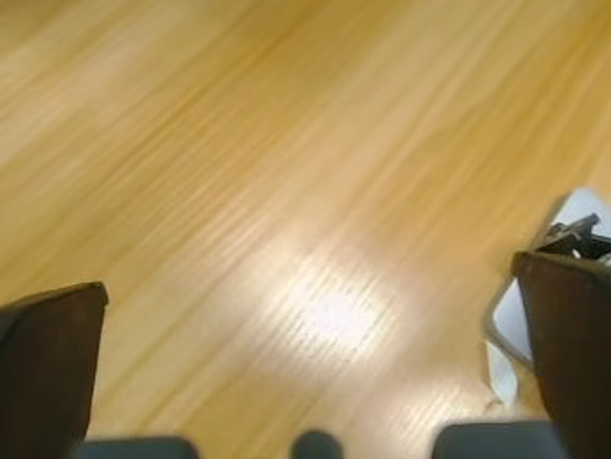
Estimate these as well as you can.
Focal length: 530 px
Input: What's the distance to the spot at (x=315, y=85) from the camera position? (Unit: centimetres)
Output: About 29.4 cm.
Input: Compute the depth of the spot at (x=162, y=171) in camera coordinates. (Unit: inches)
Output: Roughly 9.9 in from the viewpoint.
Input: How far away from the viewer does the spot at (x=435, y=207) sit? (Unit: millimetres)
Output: Looks like 290 mm.
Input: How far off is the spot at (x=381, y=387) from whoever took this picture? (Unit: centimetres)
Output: Depth: 24.7 cm.
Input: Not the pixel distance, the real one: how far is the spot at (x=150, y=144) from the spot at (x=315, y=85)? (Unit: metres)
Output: ~0.093 m
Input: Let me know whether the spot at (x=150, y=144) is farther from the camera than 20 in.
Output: no
